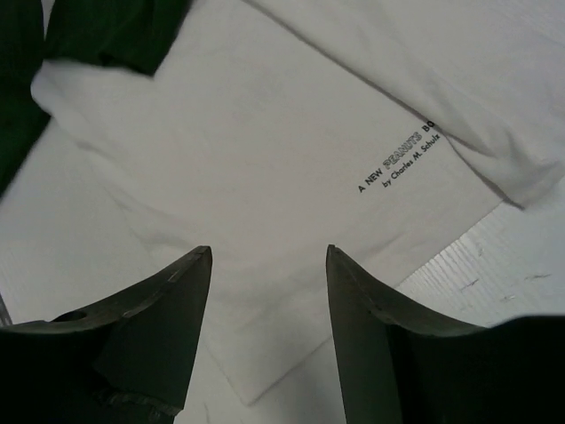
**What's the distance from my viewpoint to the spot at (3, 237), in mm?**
370 mm.

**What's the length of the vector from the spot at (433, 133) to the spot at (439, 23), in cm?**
9.3 cm.

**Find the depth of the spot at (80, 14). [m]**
0.388 m.

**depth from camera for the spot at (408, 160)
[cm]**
27.5 cm.

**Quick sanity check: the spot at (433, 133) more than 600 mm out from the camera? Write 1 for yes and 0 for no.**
0

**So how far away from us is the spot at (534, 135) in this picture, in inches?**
9.9 in.

